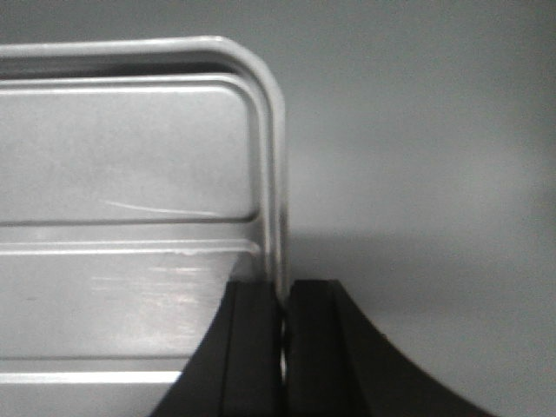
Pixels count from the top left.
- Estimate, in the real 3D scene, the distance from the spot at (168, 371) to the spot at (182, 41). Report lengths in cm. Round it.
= 10
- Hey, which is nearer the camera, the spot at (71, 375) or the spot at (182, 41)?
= spot at (182, 41)
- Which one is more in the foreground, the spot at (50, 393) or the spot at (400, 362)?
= spot at (400, 362)
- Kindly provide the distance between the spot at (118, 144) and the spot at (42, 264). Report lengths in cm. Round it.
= 5
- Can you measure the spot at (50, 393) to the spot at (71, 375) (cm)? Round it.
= 1
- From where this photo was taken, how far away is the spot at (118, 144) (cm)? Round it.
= 12
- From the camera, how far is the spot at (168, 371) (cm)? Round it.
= 14
